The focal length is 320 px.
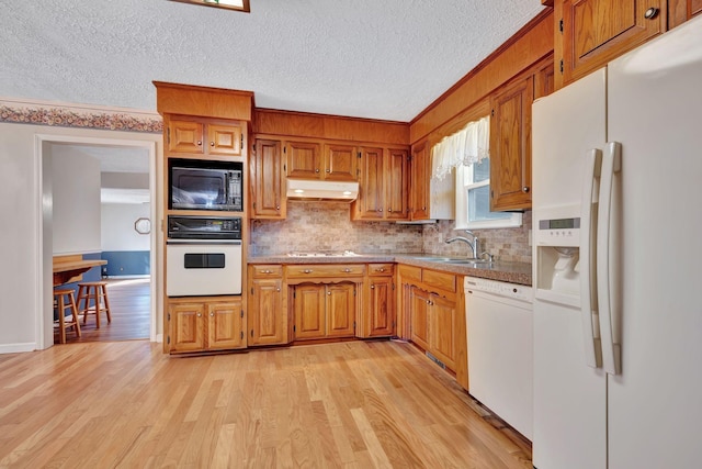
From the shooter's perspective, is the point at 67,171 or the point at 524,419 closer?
the point at 524,419

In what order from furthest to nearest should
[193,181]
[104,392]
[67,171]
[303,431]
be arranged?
[67,171] → [193,181] → [104,392] → [303,431]

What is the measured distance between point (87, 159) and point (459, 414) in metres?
6.15

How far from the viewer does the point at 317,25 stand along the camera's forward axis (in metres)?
2.04

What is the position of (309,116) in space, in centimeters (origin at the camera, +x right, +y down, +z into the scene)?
(-45, -127, 347)

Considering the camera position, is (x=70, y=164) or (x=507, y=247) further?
(x=70, y=164)

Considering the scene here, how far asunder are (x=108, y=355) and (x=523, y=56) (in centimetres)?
424

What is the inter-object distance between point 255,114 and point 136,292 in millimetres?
5569

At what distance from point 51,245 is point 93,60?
6.86 ft

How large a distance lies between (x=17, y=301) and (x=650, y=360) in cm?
475

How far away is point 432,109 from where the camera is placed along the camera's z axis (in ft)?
10.7

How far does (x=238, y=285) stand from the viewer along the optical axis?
10.1 ft

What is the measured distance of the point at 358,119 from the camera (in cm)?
360

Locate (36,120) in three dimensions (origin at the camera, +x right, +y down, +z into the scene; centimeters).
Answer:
(-311, -113, 317)

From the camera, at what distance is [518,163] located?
83.4 inches

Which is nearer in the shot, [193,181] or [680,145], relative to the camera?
[680,145]

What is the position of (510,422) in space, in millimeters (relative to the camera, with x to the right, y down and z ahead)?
(874, 1027, 1754)

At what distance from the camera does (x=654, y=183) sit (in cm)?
99

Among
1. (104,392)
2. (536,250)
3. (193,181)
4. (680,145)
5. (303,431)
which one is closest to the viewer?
(680,145)

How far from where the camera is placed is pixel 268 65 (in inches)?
98.4

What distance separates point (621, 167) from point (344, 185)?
264 cm

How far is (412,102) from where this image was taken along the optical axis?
3217 millimetres

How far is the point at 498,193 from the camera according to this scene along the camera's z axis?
2.31 meters
